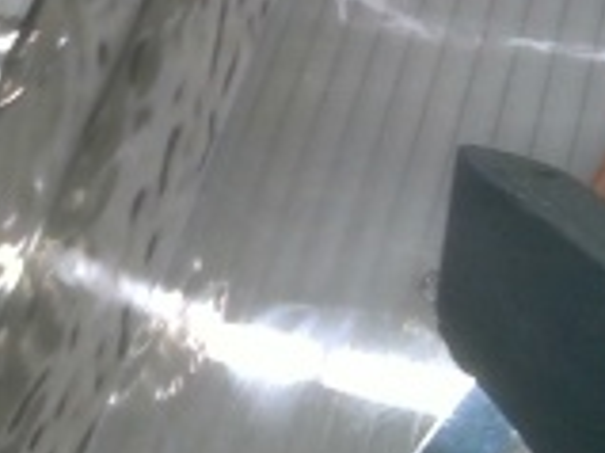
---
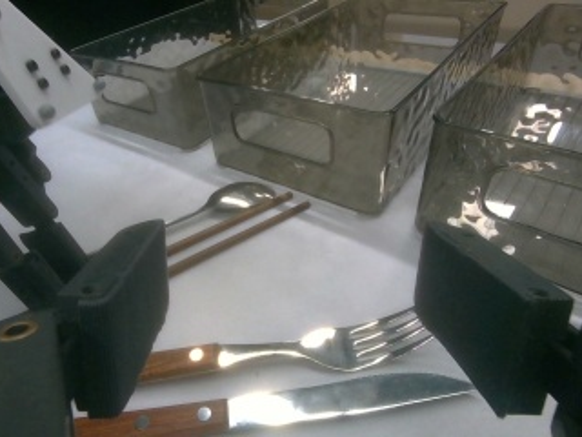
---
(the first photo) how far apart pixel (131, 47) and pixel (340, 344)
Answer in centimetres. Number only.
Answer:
10.0
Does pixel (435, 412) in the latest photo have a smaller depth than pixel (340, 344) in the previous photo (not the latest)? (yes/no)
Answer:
yes
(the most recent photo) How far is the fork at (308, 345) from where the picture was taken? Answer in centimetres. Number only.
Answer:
20.0
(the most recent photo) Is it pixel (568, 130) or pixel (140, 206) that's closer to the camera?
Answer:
pixel (140, 206)
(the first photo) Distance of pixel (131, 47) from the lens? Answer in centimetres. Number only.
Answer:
19.3
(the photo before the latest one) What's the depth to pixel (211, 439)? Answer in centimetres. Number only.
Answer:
23.0
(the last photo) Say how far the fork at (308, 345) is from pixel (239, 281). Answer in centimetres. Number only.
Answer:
6.0
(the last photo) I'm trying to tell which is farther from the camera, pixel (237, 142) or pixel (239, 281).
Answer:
pixel (237, 142)
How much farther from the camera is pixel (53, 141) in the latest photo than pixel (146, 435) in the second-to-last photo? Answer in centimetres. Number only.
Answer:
16.1
